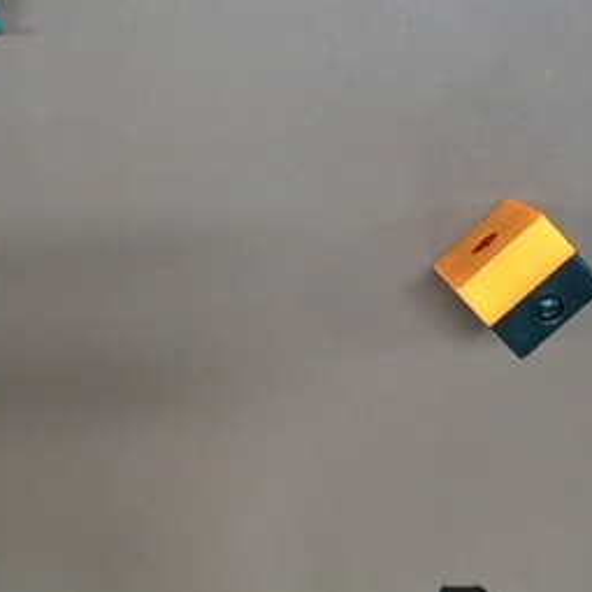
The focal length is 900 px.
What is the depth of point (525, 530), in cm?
68.7
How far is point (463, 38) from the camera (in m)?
0.60
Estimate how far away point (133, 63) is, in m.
0.61
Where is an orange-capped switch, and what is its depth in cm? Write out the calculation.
Position in the image: (516, 272)
Edge pixels: (476, 228), (560, 321)
Apparent size = √((560 − 476)² + (321 − 228)²) = 125 px
True size ≈ 8.5 cm
Distance = focal length × true size ÷ apparent size = 900 × 8.5 ÷ 125 = 61.2 cm
